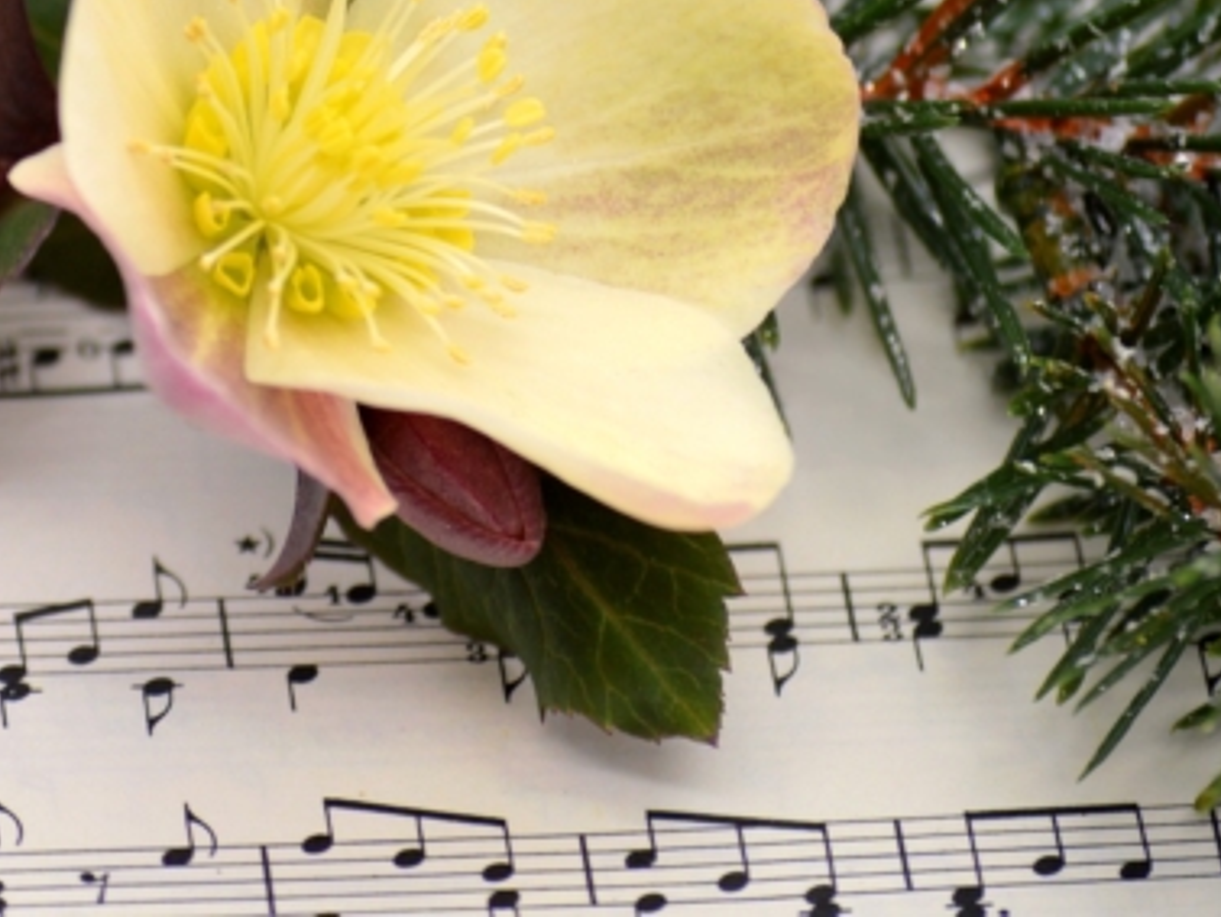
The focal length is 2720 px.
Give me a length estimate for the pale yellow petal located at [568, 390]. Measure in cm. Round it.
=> 4
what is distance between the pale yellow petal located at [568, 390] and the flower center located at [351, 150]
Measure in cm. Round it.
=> 2
